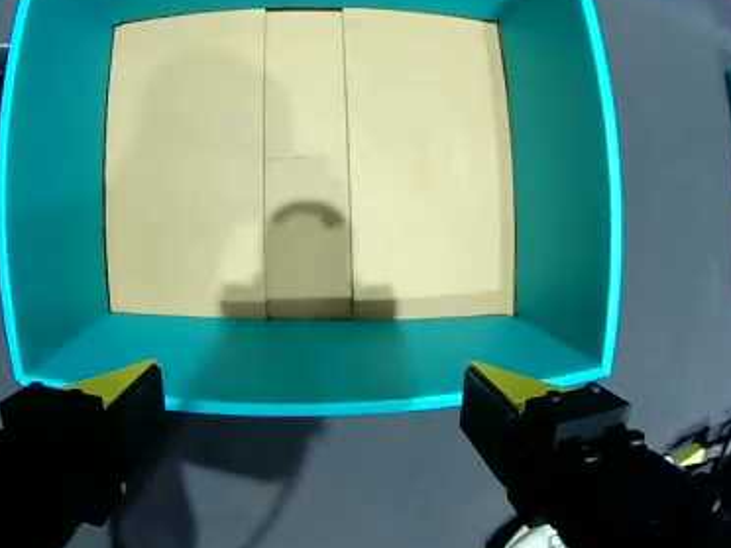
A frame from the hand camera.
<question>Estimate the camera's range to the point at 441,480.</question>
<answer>About 38 cm from the camera.</answer>
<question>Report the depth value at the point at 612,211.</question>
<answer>Approximately 21 cm.</answer>
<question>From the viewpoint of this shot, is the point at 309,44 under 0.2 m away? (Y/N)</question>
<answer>N</answer>
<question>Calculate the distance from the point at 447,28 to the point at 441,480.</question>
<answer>My estimate is 43 cm.</answer>
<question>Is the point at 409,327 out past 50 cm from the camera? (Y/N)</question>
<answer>N</answer>
